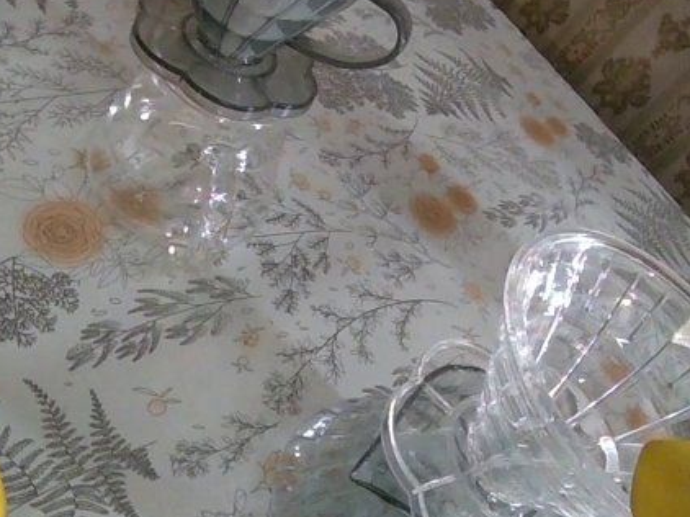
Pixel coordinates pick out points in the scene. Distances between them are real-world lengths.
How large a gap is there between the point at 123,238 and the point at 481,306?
0.241 meters

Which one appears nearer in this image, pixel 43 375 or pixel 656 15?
pixel 43 375

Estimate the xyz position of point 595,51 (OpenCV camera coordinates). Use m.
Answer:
(0.297, -0.246, 0.766)

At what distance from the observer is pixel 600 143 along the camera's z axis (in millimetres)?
683

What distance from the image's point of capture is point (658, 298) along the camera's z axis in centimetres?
22.8

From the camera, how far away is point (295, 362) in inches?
13.48

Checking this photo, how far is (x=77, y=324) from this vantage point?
0.295 m

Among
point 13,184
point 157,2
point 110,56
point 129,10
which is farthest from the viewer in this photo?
point 129,10

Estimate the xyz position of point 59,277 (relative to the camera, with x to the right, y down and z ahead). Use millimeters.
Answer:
(-140, 9, 304)

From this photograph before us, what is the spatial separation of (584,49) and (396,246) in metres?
0.488

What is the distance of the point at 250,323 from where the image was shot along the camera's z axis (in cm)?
34.3

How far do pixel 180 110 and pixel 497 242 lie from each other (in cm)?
28.9

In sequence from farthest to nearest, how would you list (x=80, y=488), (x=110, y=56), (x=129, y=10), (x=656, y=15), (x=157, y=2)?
(x=656, y=15) → (x=129, y=10) → (x=110, y=56) → (x=157, y=2) → (x=80, y=488)

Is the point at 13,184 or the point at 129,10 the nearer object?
the point at 13,184

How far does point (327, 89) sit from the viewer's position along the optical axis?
0.503 meters

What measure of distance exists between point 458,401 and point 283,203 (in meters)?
0.202

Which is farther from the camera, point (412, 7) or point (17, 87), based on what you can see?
point (412, 7)

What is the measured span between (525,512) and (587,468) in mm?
66

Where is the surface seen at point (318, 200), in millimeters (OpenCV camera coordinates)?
(-19, -39, 424)

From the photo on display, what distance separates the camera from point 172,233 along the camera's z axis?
0.350 meters

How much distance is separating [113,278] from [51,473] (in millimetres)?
100

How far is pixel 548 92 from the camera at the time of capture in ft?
2.283

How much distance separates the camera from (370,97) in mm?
525
